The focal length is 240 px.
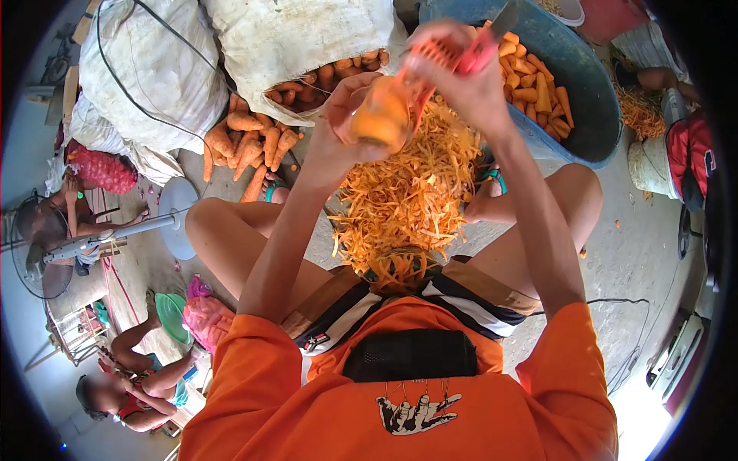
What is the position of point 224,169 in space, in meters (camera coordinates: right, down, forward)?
(-0.573, -0.258, 0.862)

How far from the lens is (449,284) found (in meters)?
0.42

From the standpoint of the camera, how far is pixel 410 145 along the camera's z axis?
26.77 inches

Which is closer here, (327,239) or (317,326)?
(317,326)

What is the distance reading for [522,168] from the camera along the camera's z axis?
206mm

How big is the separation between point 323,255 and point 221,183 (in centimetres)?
54.8

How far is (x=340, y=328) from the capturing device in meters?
0.39

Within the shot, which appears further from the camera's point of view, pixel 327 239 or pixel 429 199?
pixel 327 239

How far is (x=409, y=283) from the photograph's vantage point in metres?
0.50

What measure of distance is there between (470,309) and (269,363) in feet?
1.06

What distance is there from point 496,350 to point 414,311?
17.0cm

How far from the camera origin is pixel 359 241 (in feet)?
2.57

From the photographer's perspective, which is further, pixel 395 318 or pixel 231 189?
pixel 231 189

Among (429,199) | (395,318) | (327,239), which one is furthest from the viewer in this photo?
(327,239)

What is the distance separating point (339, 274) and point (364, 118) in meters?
0.32

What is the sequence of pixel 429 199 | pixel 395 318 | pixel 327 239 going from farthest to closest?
1. pixel 327 239
2. pixel 429 199
3. pixel 395 318

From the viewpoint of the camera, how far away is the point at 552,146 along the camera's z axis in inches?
15.75

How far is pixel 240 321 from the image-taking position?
0.28 metres

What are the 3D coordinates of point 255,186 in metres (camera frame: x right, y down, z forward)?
(-0.383, -0.166, 0.803)

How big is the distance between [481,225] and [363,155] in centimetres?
67.6

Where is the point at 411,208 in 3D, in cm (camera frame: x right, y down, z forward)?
(15.3, -6.6, 69.6)

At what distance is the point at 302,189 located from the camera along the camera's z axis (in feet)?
0.91

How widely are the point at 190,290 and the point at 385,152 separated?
1275 millimetres
